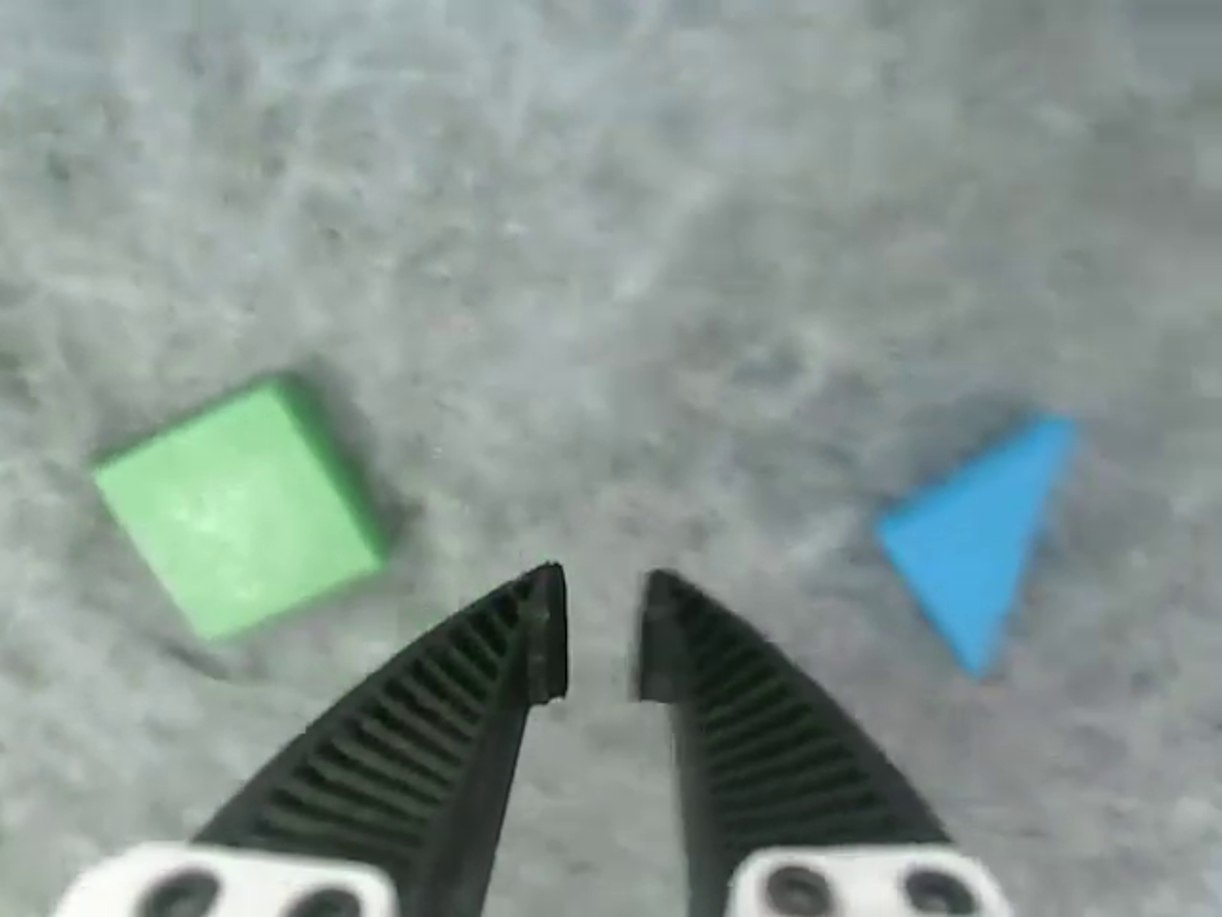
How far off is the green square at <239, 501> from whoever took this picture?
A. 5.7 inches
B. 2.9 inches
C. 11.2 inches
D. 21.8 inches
A.
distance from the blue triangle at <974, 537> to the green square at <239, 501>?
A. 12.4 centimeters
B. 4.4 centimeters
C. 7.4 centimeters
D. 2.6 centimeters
A.
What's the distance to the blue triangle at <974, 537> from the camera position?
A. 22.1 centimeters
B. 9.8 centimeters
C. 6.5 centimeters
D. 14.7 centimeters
D.
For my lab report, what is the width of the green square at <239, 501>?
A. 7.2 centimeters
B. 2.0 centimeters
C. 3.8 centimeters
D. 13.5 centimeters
C.
